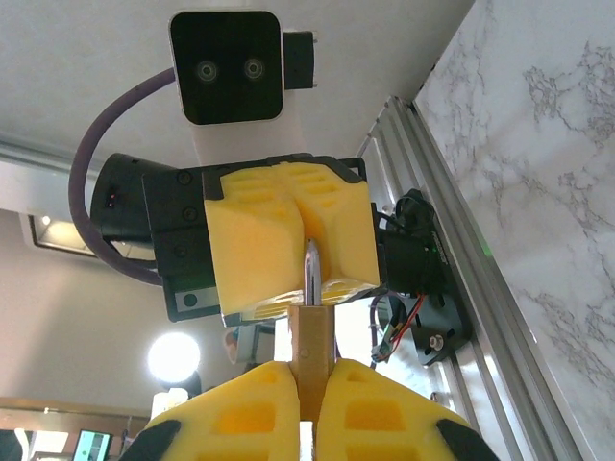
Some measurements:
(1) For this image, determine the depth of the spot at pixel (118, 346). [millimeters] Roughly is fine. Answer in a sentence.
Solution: From the viewpoint of this photo, the spot at pixel (118, 346) is 2881mm away.
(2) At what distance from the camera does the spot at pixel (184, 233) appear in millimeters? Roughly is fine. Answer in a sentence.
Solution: The photo places the spot at pixel (184, 233) at a depth of 158mm.
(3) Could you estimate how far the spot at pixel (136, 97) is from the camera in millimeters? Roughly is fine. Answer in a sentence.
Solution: The z-distance from the camera to the spot at pixel (136, 97) is 192mm.
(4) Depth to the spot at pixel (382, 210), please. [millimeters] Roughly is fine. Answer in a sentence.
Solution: From the viewpoint of this photo, the spot at pixel (382, 210) is 537mm away.
